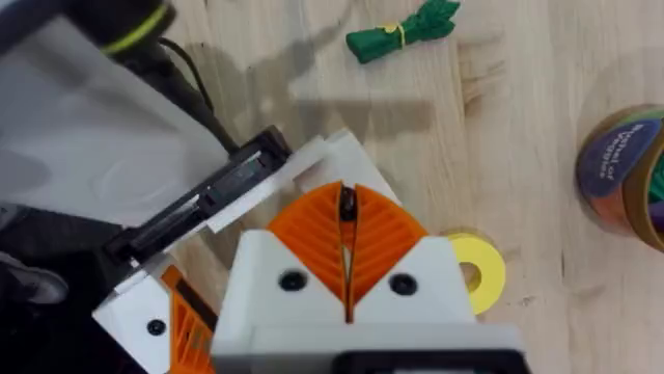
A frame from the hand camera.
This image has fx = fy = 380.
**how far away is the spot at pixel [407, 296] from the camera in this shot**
12.9 cm, roughly.

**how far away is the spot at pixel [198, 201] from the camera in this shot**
18.2 cm, roughly.

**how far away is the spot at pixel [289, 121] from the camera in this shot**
37.1 cm, roughly.

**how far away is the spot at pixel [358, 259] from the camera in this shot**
15.2 cm, roughly.

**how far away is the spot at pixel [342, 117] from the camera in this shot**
37.2 cm, roughly.

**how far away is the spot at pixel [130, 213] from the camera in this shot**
16.2 cm, roughly.

